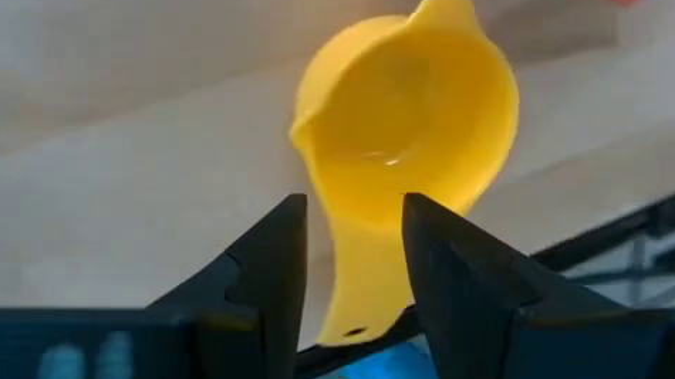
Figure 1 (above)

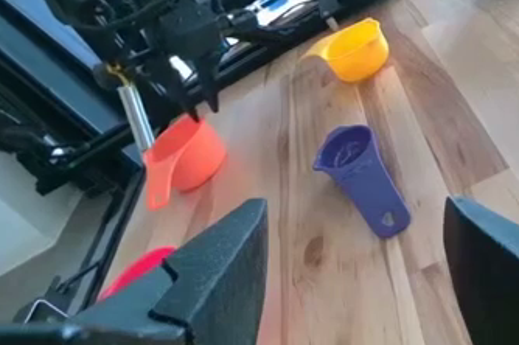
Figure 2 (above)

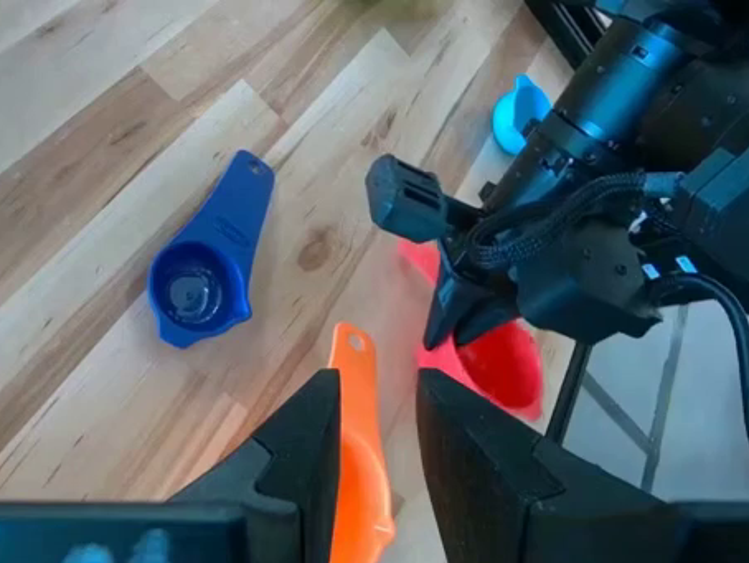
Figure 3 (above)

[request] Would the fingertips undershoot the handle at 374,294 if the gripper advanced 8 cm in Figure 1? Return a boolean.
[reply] false
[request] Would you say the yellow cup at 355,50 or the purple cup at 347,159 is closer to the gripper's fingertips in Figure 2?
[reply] the purple cup
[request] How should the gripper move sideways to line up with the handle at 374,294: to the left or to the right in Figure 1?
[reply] right
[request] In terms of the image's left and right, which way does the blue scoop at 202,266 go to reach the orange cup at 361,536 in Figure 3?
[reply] right
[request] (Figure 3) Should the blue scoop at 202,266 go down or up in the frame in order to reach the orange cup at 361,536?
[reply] down
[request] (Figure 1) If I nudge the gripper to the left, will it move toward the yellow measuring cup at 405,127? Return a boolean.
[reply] false
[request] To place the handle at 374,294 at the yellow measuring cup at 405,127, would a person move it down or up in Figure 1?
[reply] up
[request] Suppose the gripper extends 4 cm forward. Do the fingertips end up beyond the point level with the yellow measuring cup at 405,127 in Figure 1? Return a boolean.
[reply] false
